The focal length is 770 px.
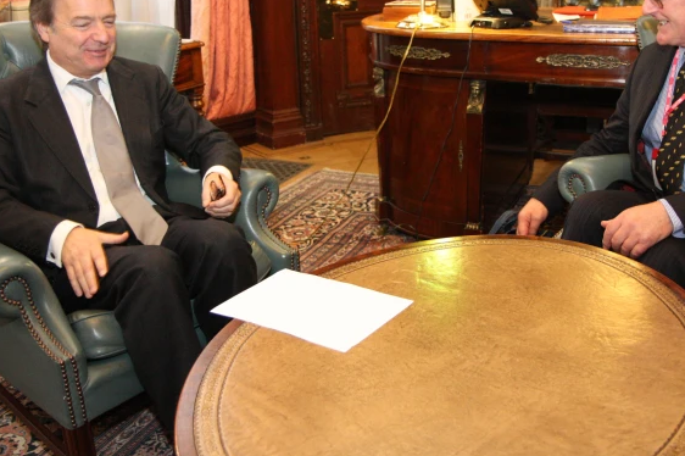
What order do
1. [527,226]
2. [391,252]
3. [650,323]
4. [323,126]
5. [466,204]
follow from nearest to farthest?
[650,323], [391,252], [527,226], [466,204], [323,126]

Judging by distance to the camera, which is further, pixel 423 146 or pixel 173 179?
pixel 423 146

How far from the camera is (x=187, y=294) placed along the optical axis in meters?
1.78

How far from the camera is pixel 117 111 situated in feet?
6.75

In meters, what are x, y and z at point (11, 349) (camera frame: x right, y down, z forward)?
(-0.75, 0.28, 1.81)

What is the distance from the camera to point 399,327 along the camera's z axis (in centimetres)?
136

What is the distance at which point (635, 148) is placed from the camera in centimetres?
209

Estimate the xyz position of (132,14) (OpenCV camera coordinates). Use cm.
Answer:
(-111, -113, 411)

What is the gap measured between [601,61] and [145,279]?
170cm

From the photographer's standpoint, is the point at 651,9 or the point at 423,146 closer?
the point at 651,9

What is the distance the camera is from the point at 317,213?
3624 mm

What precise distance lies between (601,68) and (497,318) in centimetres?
152

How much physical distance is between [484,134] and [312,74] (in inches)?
89.7

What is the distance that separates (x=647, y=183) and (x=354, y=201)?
1.88 m

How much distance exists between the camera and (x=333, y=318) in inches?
55.4

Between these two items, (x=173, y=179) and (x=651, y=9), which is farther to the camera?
(x=173, y=179)

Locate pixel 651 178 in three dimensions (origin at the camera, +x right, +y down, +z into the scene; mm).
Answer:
(847, -135, 2065)

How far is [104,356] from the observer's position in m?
1.74

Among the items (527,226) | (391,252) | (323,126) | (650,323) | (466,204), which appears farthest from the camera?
(323,126)

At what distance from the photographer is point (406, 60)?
2943 millimetres

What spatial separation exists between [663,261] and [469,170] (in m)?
1.18

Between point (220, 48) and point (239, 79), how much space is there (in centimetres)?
26

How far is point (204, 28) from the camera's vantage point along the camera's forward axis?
4.43 metres
